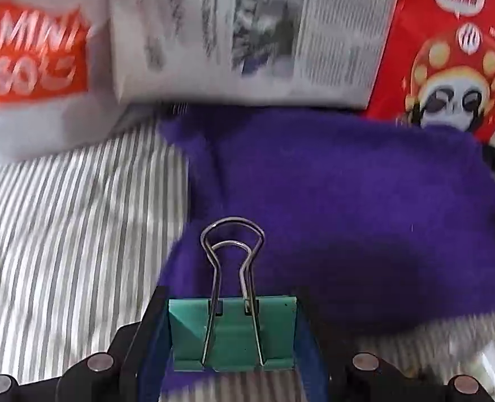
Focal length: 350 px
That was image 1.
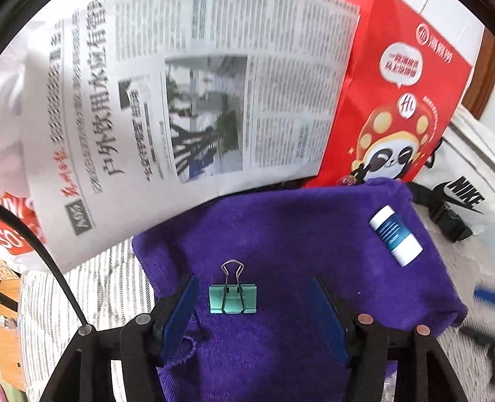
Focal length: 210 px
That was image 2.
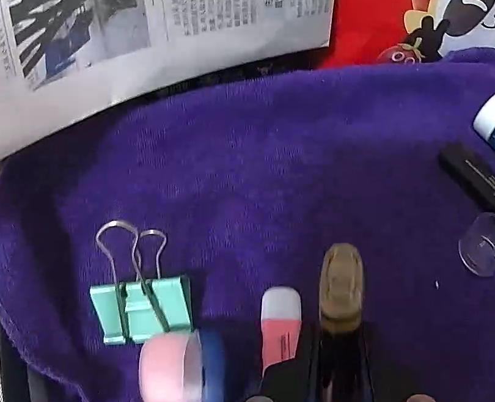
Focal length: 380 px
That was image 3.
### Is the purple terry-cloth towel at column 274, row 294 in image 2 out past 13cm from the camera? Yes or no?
yes

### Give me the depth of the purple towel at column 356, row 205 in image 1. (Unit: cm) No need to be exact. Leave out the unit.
30

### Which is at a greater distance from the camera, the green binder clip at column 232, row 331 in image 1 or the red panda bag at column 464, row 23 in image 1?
red panda bag

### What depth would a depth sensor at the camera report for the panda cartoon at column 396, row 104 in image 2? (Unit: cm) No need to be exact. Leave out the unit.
18

